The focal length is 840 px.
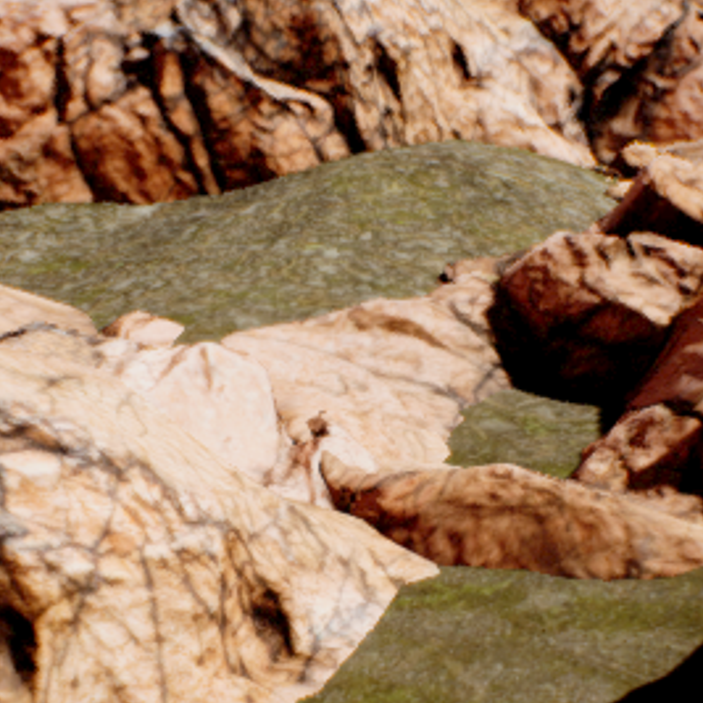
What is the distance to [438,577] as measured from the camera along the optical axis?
613 inches

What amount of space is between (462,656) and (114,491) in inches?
236

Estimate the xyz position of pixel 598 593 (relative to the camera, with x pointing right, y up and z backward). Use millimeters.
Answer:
(4224, -4158, -13939)

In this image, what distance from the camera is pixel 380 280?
3281cm

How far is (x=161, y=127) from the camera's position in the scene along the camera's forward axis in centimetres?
4946

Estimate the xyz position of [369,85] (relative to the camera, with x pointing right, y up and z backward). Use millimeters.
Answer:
(1126, 15576, -52731)

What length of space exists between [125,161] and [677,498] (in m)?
40.4

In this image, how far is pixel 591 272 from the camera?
25.6 meters

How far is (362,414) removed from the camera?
22343mm

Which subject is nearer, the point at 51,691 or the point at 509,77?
the point at 51,691

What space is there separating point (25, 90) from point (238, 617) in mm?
44956

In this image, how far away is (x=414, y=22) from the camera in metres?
56.1

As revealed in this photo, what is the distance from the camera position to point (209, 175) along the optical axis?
4989cm

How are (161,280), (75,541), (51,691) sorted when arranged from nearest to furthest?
1. (51,691)
2. (75,541)
3. (161,280)

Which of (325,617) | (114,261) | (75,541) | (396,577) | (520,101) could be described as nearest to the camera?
(75,541)

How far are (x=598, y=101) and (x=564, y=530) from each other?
59668 mm

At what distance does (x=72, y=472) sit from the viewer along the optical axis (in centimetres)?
1144

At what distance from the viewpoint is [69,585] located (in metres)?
10.6

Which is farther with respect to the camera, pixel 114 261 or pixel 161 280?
pixel 114 261

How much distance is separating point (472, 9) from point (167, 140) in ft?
89.3

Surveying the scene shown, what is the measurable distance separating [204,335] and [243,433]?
32.6ft

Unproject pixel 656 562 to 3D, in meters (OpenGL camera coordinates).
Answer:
(5.26, -3.65, -14.12)

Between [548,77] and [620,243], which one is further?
[548,77]
